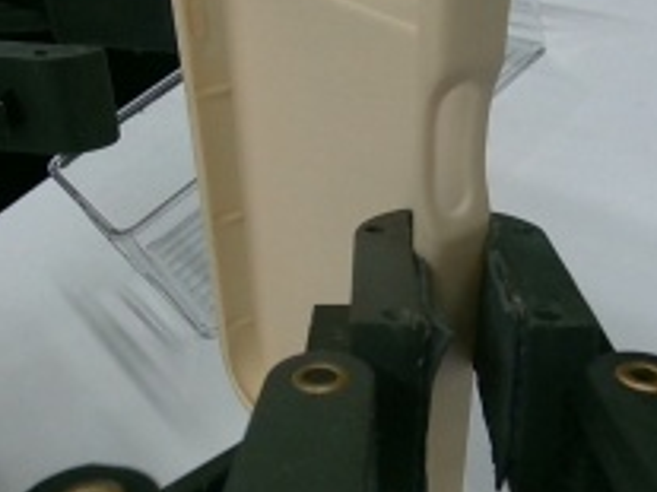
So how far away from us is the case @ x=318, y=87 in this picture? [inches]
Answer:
The camera is 3.9 in from the case @ x=318, y=87.
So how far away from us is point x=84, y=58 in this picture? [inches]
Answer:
The camera is 5.9 in from point x=84, y=58.
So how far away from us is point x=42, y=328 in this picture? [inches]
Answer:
The camera is 14.9 in from point x=42, y=328.
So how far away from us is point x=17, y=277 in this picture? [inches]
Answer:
The camera is 16.8 in from point x=17, y=277.
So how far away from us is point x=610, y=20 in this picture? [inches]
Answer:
The camera is 15.0 in from point x=610, y=20.
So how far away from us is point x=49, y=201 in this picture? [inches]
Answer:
The camera is 18.7 in from point x=49, y=201.
